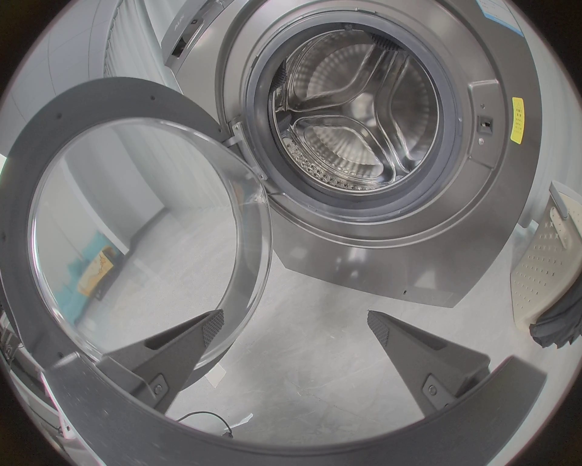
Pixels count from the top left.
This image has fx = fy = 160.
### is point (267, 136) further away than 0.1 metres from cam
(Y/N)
Y.

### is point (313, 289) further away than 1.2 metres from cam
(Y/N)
N.

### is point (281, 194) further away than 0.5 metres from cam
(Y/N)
N.

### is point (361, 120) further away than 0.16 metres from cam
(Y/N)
Y.

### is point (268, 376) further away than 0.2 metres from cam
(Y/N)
Y.

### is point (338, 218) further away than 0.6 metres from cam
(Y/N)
N.

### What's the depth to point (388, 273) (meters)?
0.335 metres.

